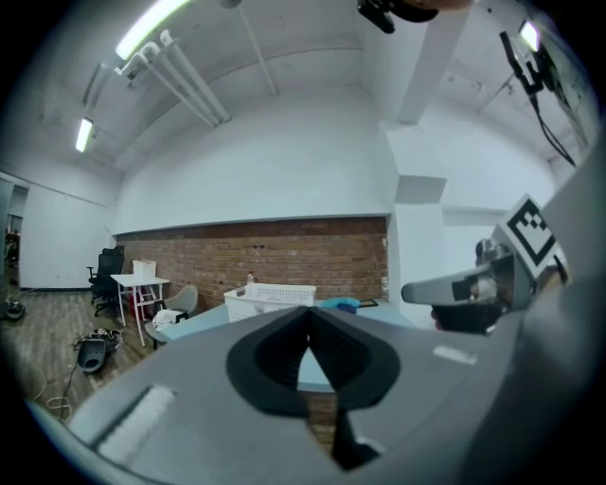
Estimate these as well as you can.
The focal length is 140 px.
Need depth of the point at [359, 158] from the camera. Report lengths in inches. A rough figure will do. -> I'd say 42 in.
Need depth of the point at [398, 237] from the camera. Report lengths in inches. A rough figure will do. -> I'd say 35 in.
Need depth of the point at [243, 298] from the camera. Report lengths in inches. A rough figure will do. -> I'd say 20 in.
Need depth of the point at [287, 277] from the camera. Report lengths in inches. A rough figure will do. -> I'd say 46 in.
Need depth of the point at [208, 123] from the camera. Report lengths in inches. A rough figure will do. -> I'd say 53 in.
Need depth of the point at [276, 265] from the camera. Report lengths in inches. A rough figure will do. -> I'd say 47 in.
